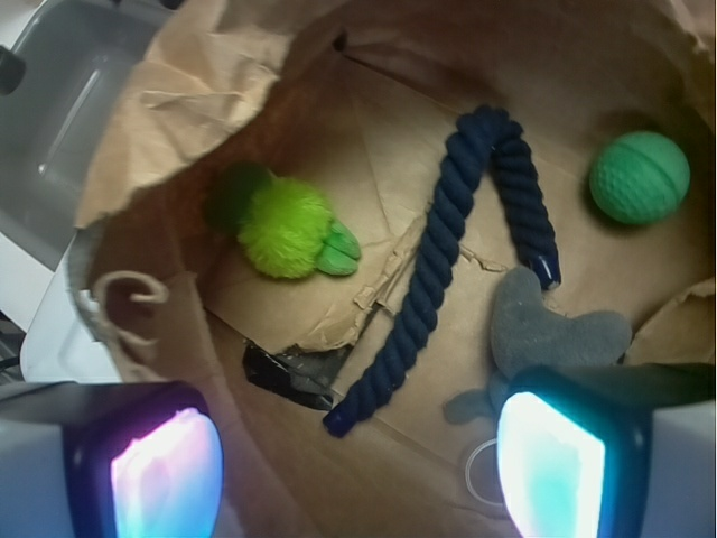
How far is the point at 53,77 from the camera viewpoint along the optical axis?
0.287 meters

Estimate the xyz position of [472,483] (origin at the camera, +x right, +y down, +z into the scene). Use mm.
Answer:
(60, 96, 164)

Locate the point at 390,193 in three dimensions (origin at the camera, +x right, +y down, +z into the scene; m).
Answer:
(0.024, -0.040, 0.182)

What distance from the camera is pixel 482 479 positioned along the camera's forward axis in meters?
0.164

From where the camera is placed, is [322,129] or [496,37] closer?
[496,37]

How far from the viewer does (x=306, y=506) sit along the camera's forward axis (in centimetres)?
17.1

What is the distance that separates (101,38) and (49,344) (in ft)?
0.831

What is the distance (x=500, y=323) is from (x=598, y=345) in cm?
3.7

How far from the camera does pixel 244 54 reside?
0.095 metres

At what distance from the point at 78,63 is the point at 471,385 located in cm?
39.1

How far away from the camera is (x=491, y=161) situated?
6.96 inches

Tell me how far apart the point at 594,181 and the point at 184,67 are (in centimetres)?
17.2

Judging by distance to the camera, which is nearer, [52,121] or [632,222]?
[632,222]

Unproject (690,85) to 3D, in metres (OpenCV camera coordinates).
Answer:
(0.141, -0.076, 0.129)

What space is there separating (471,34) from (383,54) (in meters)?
0.044

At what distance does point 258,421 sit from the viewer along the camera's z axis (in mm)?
175

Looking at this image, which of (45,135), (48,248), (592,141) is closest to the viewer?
(592,141)

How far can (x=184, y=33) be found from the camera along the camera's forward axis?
95 millimetres

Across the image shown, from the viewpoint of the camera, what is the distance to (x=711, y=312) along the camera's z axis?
0.157m

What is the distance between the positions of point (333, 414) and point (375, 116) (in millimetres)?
148

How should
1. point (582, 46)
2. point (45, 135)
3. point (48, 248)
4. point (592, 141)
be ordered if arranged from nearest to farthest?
1. point (582, 46)
2. point (592, 141)
3. point (48, 248)
4. point (45, 135)

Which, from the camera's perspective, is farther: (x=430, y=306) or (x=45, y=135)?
(x=45, y=135)

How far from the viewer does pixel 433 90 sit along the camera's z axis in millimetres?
184
